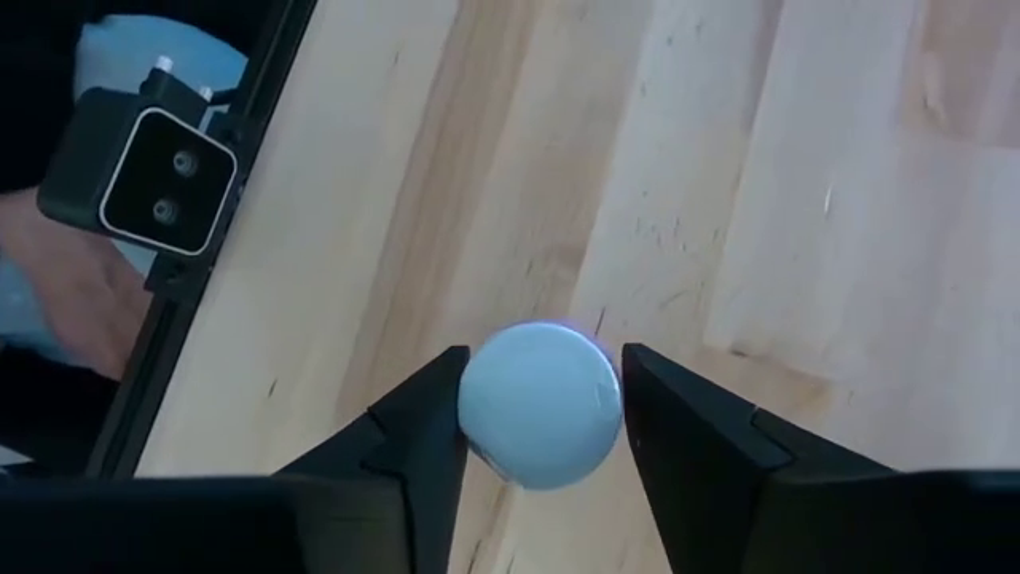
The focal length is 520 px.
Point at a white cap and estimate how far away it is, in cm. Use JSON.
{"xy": [539, 405], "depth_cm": 8.7}
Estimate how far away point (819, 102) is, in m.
0.185
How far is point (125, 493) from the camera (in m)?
0.035
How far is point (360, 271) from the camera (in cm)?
19.8
